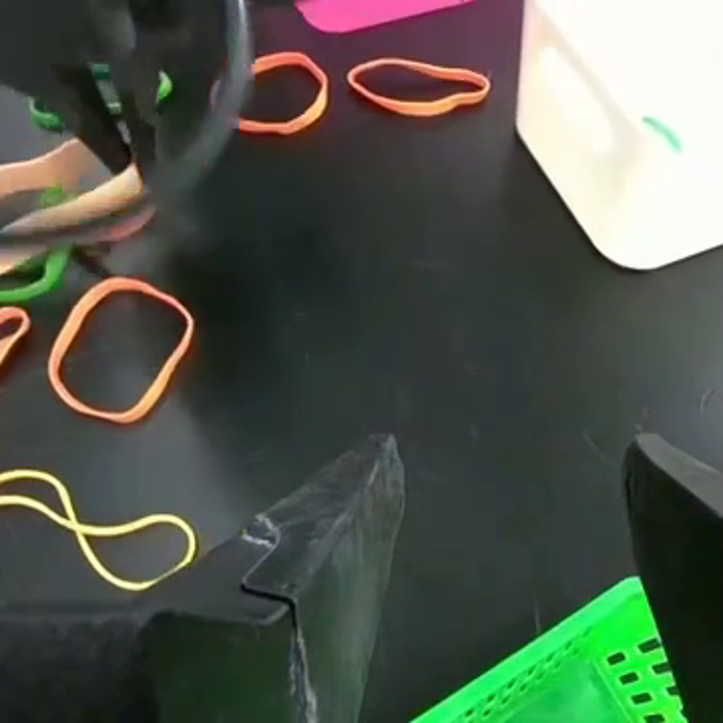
1. Straight-line distance, gripper fingertips to the green basket seen at (591, 675) (cm)?
15.2 centimeters
